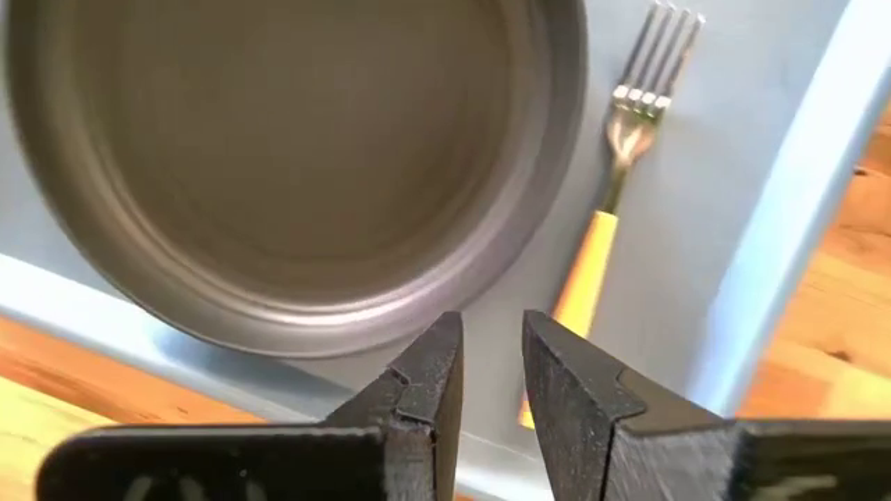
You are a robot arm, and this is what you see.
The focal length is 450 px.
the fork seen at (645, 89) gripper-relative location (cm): 8.1 right, 5.3 up, 13.2 forward
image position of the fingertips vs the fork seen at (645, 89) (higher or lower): lower
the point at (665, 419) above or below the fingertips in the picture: below
